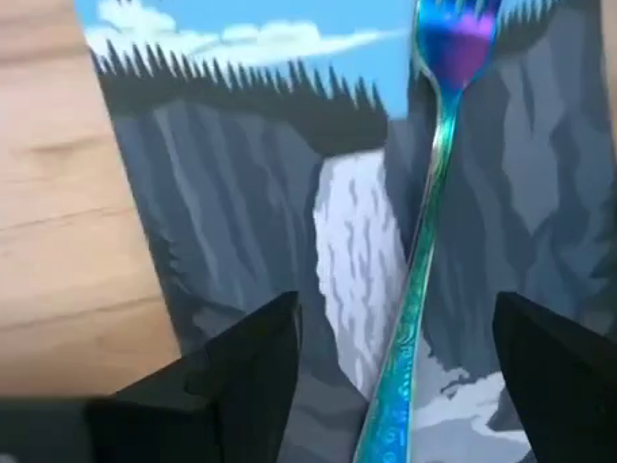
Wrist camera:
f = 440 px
<question>I'm trying to tell which is farther from the camera, point (259, 317) or the waterfall picture card @ (261, 168).</question>
<answer>the waterfall picture card @ (261, 168)</answer>
<question>So is the fork @ (435, 194) further from the camera than 300 mm, would you say?</question>
<answer>no</answer>
<question>i need the depth for point (89, 372)
Use millimetres.</question>
<answer>~147 mm</answer>
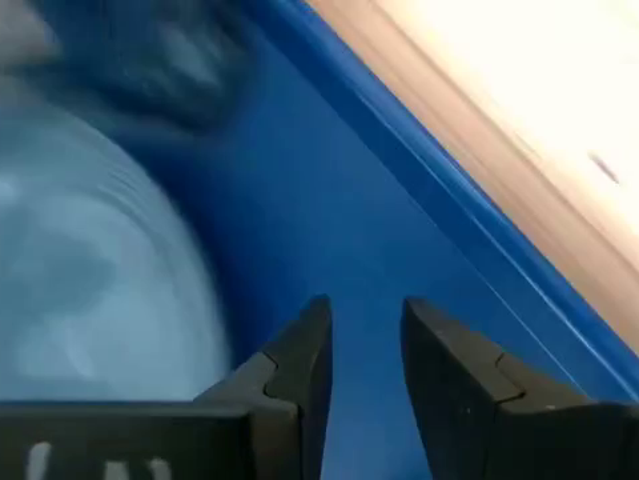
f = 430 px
<question>I'm trying to tell which is farther from the camera, the tray floor @ (334, 200) or point (605, 194).</question>
<answer>the tray floor @ (334, 200)</answer>
<question>So is point (545, 102) further from the camera than 400 mm, would you say?</question>
<answer>no</answer>
<question>i need the depth for point (509, 255)
Use millimetres.</question>
<answer>~150 mm</answer>
